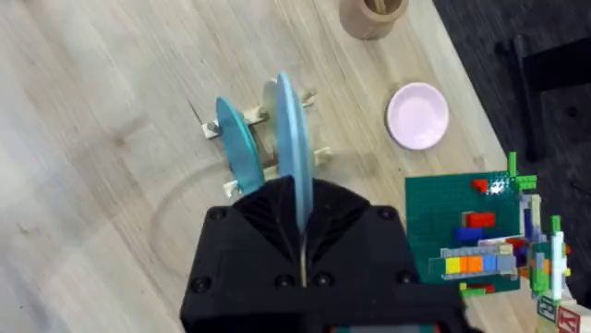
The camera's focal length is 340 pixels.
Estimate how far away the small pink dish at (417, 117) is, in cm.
40.1
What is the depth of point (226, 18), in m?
0.372
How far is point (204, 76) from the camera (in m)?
0.371
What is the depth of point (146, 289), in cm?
37.0
